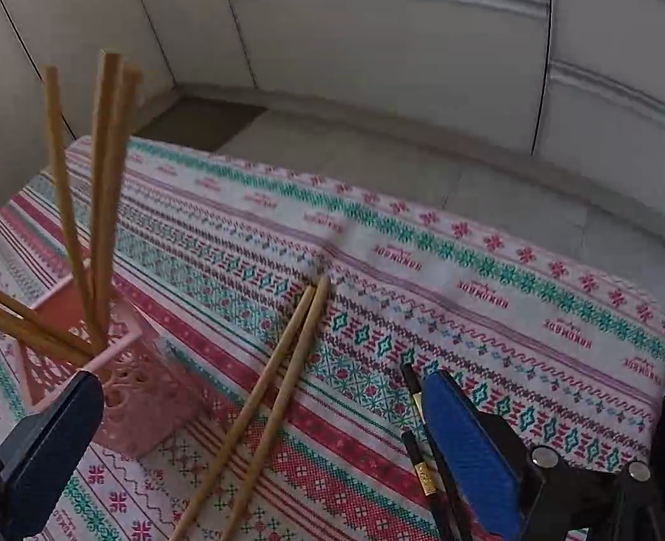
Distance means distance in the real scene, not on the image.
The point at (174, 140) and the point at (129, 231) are 32.5 inches apart.
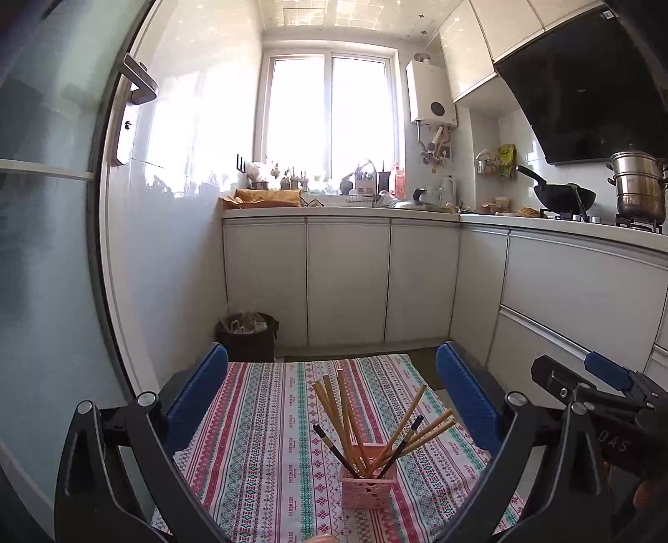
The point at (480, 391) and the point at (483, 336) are 46.8 inches apart.
